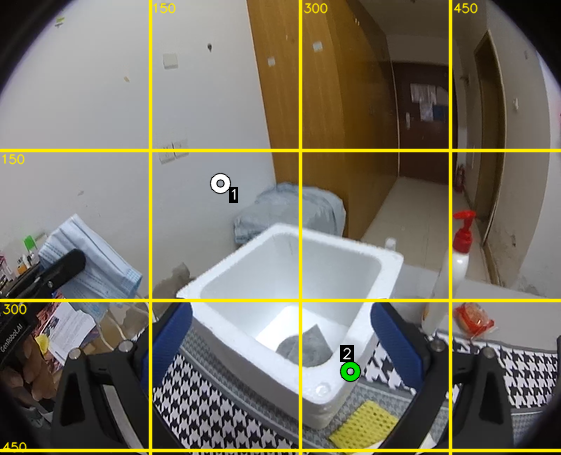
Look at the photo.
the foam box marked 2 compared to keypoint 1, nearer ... the foam box marked 2
